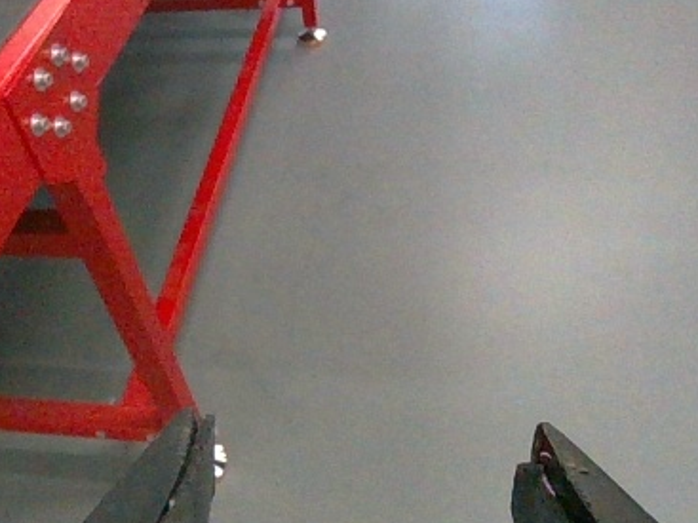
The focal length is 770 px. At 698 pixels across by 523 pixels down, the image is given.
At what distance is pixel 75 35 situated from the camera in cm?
72.0

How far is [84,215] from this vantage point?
77.3cm

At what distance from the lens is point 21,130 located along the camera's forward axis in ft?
2.063

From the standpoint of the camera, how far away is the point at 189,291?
1.528 metres

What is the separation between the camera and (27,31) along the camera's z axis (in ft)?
2.160

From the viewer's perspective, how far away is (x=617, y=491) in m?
0.083

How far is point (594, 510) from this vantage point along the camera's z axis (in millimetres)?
84

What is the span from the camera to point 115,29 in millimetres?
810
